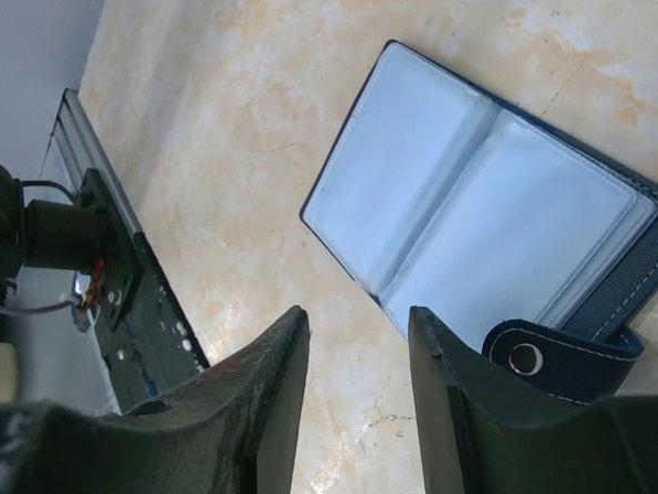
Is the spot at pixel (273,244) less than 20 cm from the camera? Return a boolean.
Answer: False
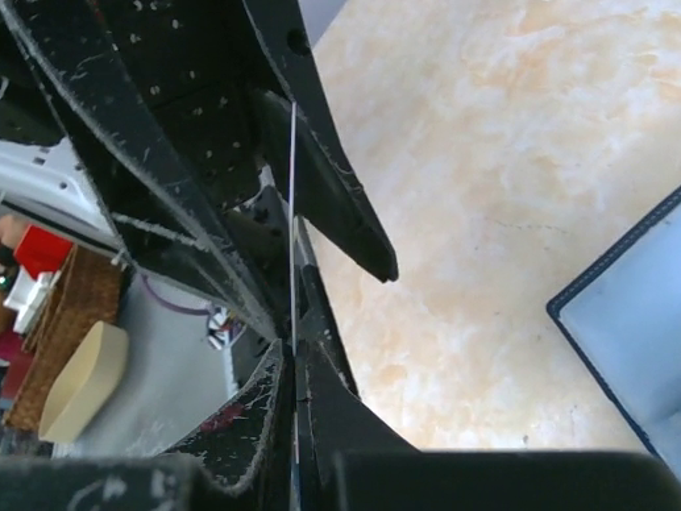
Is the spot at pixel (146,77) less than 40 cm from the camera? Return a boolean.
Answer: True
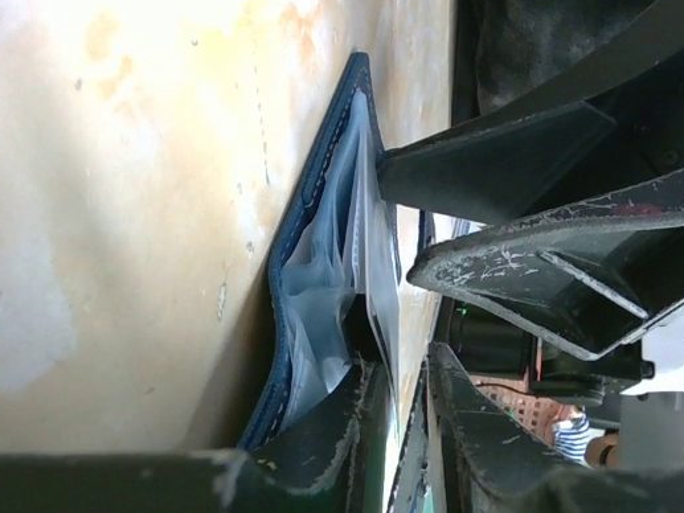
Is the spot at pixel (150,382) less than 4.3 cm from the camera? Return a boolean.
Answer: False
